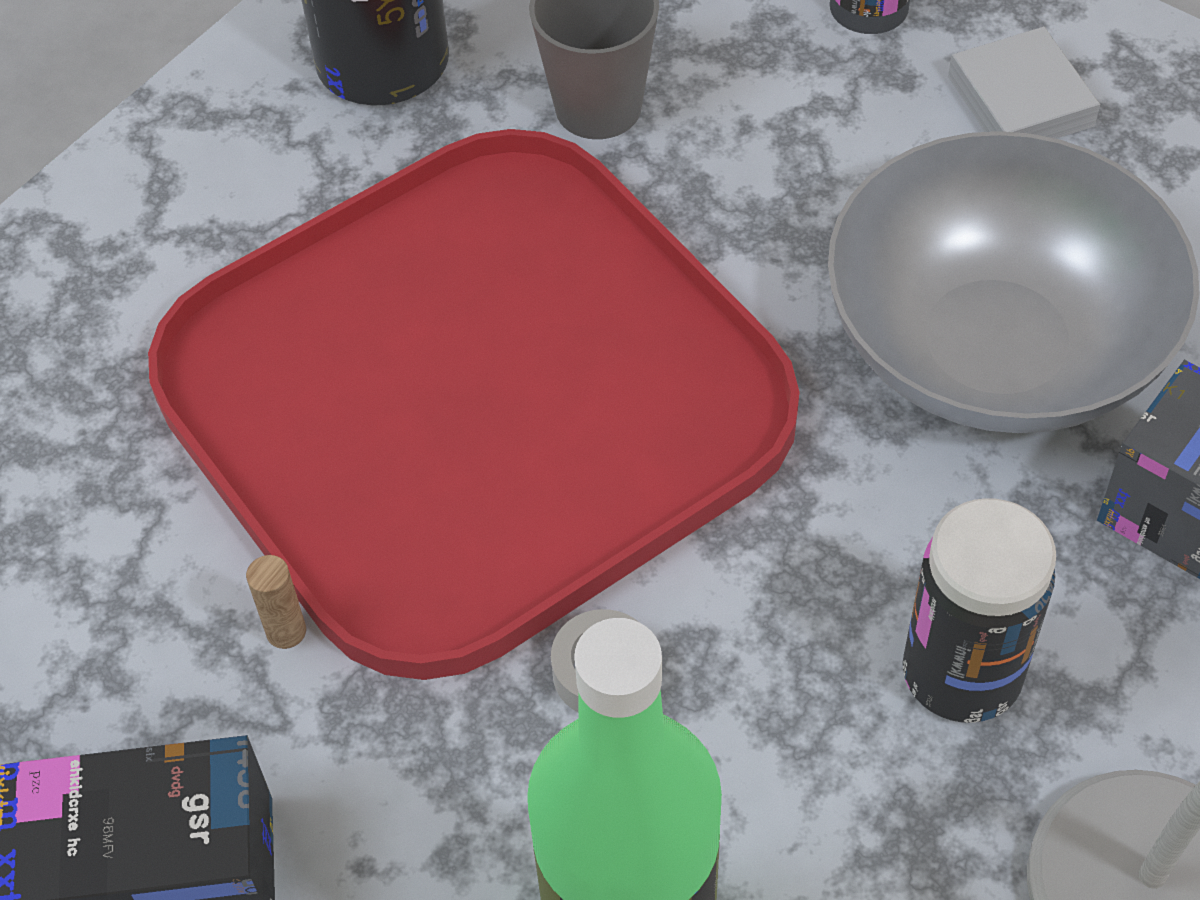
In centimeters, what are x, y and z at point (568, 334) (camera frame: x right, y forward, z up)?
(-1.8, 114.3, 6.6)

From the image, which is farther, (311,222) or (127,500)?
(311,222)

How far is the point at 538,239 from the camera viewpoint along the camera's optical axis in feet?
3.881

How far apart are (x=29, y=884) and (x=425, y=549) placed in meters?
0.274

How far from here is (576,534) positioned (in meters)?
1.069

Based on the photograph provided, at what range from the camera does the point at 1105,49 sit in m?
1.259

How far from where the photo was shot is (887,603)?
1044 millimetres

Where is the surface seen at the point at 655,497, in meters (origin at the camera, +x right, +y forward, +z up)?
(0.030, 1.081, -0.025)

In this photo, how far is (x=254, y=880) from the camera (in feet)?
2.971

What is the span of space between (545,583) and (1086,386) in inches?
12.48

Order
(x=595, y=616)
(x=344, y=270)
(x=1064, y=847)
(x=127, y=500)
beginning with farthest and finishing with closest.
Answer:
(x=344, y=270)
(x=127, y=500)
(x=595, y=616)
(x=1064, y=847)

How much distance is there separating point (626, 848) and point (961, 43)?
2.254ft

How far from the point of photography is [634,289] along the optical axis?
45.67 inches

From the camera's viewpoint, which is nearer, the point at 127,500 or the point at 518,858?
the point at 518,858

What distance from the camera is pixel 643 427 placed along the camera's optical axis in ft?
3.629

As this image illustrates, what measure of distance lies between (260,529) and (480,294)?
199 mm

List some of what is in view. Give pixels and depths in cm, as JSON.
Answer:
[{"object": "box", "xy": [1024, 86], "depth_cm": 121.6}, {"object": "bottle", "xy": [624, 784], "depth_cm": 73.8}]

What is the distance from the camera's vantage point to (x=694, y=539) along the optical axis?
106.9 cm
